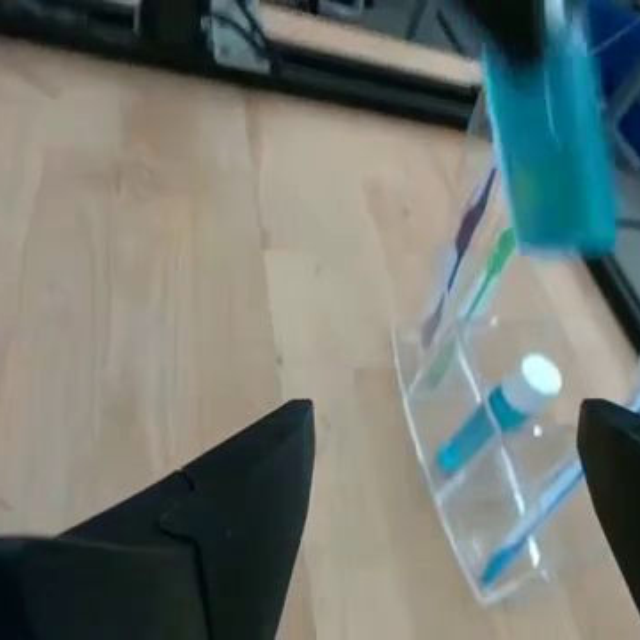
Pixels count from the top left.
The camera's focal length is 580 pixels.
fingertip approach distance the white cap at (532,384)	149 mm
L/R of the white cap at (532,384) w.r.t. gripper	Right
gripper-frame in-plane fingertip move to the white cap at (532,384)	57 mm right, then 68 mm down
